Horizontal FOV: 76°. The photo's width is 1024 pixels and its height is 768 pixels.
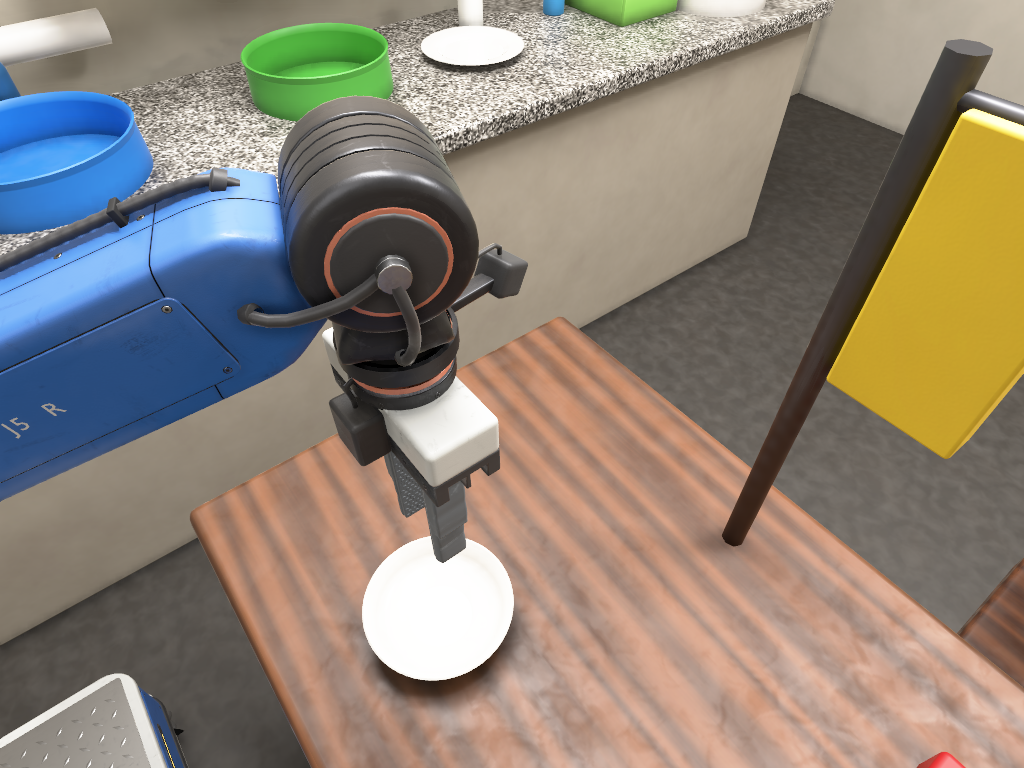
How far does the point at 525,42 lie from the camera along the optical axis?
5.611 ft

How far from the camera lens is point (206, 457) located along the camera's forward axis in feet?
5.083

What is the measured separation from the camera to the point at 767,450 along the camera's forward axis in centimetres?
73.7

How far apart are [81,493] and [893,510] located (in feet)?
6.481

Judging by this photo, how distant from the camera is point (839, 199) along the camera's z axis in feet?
9.184

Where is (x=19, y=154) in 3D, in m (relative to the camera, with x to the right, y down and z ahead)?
(-0.978, -0.456, 1.298)

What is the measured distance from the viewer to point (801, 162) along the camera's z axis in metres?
3.015

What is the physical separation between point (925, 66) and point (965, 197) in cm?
326.6

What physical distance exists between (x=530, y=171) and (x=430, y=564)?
1.126 meters

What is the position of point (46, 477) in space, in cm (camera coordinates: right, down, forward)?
(-22.9, 4.6, 32.1)

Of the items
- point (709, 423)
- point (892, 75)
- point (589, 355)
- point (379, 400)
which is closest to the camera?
point (379, 400)

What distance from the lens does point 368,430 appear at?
37.7 centimetres

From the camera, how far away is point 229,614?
5.111ft

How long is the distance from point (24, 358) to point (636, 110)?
1743 mm

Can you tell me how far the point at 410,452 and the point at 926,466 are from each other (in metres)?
1.934

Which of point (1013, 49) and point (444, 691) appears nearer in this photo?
point (444, 691)

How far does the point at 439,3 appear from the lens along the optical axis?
1984 mm

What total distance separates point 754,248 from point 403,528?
2.119 m

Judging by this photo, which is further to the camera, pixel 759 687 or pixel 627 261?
pixel 627 261

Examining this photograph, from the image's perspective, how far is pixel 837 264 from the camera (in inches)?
97.95

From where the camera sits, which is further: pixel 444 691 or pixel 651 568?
pixel 651 568

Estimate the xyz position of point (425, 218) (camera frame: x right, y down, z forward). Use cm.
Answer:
(-3.6, -6.9, 27.3)

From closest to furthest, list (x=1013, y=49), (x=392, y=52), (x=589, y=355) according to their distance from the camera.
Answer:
1. (x=589, y=355)
2. (x=392, y=52)
3. (x=1013, y=49)
